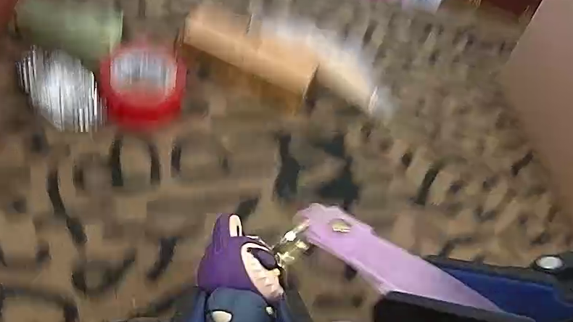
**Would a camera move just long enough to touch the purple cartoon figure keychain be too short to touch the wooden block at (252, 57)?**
yes

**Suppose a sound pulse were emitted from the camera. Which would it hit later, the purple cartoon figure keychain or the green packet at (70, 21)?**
the green packet

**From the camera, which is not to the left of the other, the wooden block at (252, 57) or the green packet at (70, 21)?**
the wooden block

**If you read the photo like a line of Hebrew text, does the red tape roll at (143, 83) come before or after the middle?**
after

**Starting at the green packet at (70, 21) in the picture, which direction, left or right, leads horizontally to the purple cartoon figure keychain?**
right

